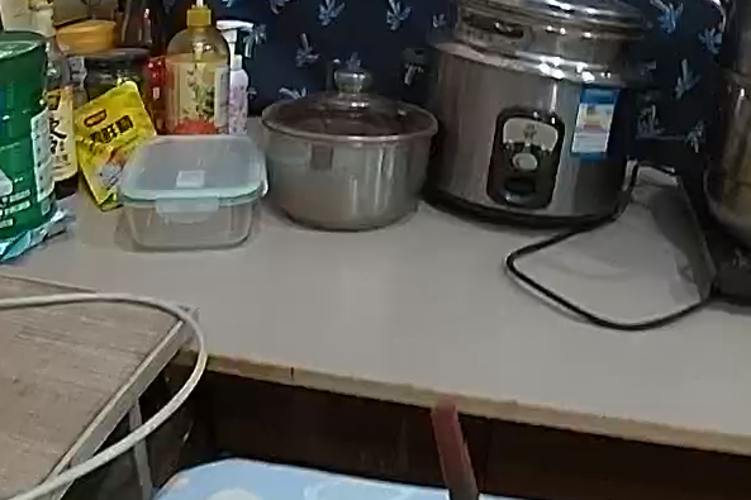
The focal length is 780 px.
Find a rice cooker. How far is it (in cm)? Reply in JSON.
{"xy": [531, 101], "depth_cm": 76.8}
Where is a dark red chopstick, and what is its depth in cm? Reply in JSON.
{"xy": [454, 456], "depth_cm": 22.3}
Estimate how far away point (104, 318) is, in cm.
54.8
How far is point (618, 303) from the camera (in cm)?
73.0
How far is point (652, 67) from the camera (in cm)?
101.3
